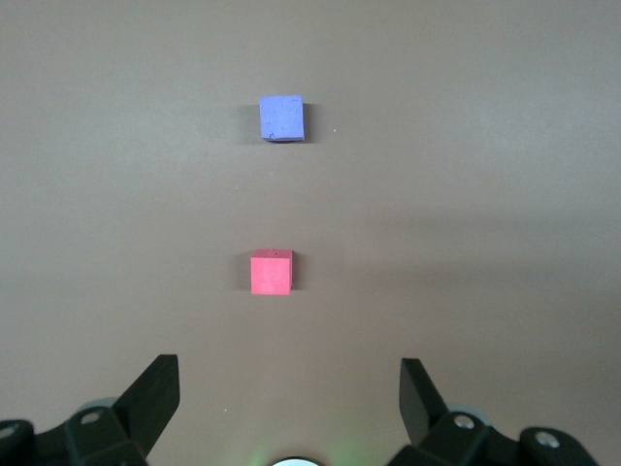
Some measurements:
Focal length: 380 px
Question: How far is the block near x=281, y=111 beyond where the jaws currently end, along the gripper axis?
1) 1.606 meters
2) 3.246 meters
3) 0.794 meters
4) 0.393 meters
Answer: 4) 0.393 meters

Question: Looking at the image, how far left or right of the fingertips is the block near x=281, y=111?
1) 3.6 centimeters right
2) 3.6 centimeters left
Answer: 2) 3.6 centimeters left

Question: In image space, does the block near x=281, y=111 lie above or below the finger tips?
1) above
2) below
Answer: 1) above

